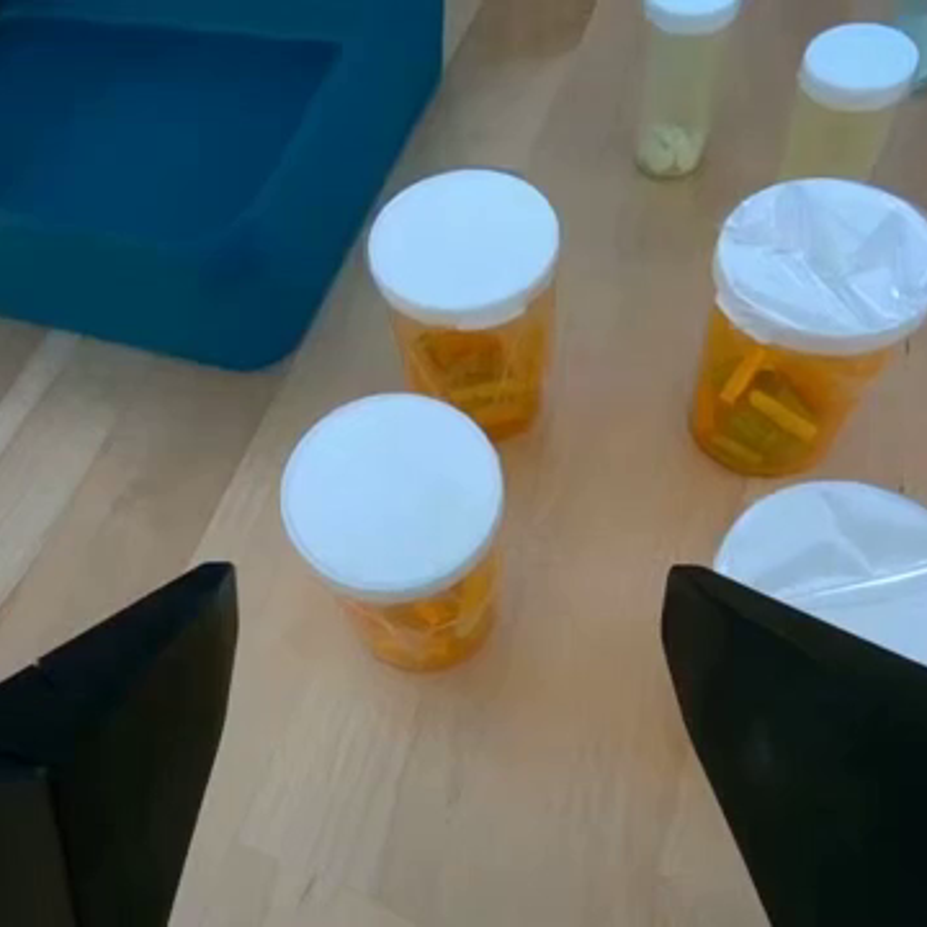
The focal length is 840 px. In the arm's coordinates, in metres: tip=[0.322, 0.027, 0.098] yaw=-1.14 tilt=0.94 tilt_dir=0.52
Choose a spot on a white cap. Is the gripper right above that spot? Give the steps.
White cap: at (840, 549)
Spot straight below the gripper: (471, 800)
Error right in the image ~ 0.069 m
Error up in the image ~ 0.025 m
Image right, in the arm's axes = (cos(yaw), sin(yaw)) = (cos(-1.14), sin(-1.14)) = (0.418, -0.909)
Image up, in the arm's axes = (-sin(yaw), cos(yaw)) = (0.909, 0.418)
Move = error right * image right + error up * image up = 0.069 * (0.418, -0.909) + 0.025 * (0.909, 0.418) = (0.052, -0.052) m
Goal = tip + move = (0.322, 0.027) + (0.052, -0.052) = (0.374, -0.025) m
Distance to move = sqrt(0.052**2 + (-0.052)**2) = 0.074 m
Lined up (within 0.02 m)? 0.074 >= 0.02, so no
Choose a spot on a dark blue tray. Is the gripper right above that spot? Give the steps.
Dark blue tray: at (86, 166)
Spot straight below the gripper: (471, 800)
Error right in the image ~ -0.142 m
Error up in the image ~ 0.250 m
Image right, in the arm's axes = (cos(yaw), sin(yaw)) = (cos(-1.14), sin(-1.14)) = (0.418, -0.909)
Image up, in the arm's axes = (-sin(yaw), cos(yaw)) = (0.909, 0.418)
Move = error right * image right + error up * image up = -0.142 * (0.418, -0.909) + 0.250 * (0.909, 0.418) = (0.168, 0.234) m
Goal = tip + move = (0.322, 0.027) + (0.168, 0.234) = (0.490, 0.261) m
Distance to move = sqrt(0.168**2 + 0.234**2) = 0.288 m
Lined up (within 0.02 m)? 0.288 >= 0.02, so no
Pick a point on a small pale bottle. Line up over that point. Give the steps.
Small pale bottle: at (858, 68)
Spot straight below the gripper: (471, 800)
Error right in the image ~ 0.114 m
Error up in the image ~ 0.162 m
Image right, in the arm's axes = (cos(yaw), sin(yaw)) = (cos(-1.14), sin(-1.14)) = (0.418, -0.909)
Image up, in the arm's axes = (-sin(yaw), cos(yaw)) = (0.909, 0.418)
Move = error right * image right + error up * image up = 0.114 * (0.418, -0.909) + 0.162 * (0.909, 0.418) = (0.195, -0.036) m
Goal = tip + move = (0.322, 0.027) + (0.195, -0.036) = (0.517, -0.009) m
Distance to move = sqrt(0.195**2 + (-0.036)**2) = 0.198 m
Lined up before moving (within 0.02 m)? 0.198 >= 0.02, so no
